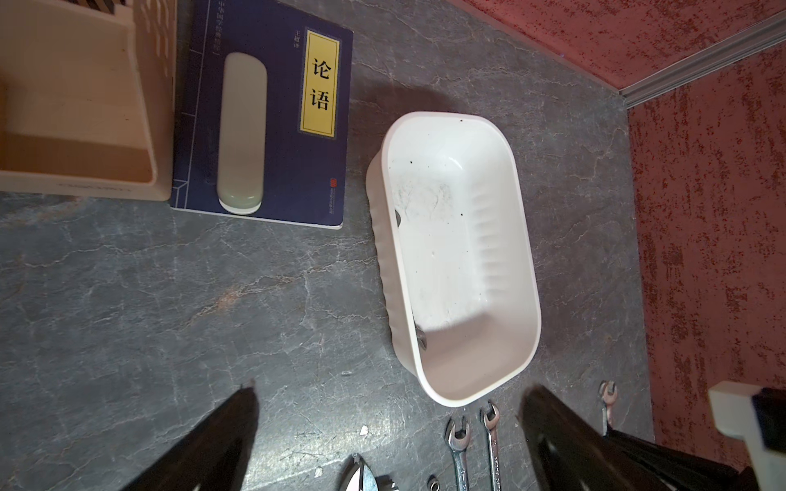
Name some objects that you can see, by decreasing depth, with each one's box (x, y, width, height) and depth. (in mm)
silver wrench: [599, 381, 20, 56]; 466 mm
silver wrench: [481, 401, 20, 90]; 339 mm
white plastic basket: [366, 112, 175, 295]; 330 mm
silver wrench: [445, 417, 25, 74]; 308 mm
blue book: [170, 0, 183, 229]; 257 mm

